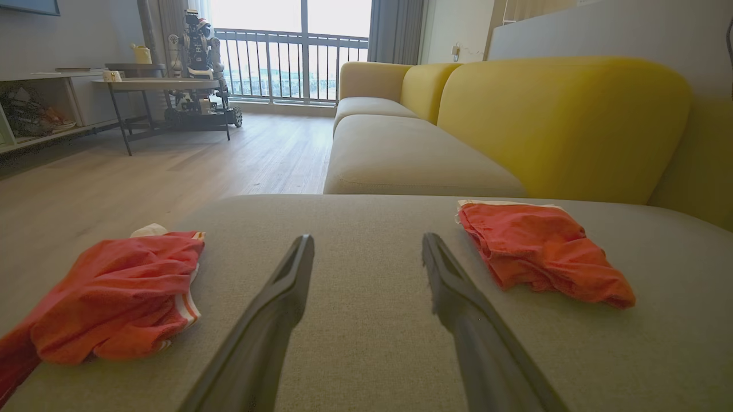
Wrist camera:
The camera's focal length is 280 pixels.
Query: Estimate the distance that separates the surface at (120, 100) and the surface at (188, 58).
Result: Around 2.2 ft.
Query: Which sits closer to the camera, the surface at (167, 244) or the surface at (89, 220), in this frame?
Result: The surface at (167, 244).
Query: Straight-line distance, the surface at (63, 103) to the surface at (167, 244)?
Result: Around 8.0 ft.
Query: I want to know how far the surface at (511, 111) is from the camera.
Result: Around 3.1 ft.
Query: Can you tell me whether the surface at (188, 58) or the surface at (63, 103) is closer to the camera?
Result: The surface at (63, 103).
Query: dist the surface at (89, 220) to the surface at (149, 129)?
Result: Around 5.9 ft.
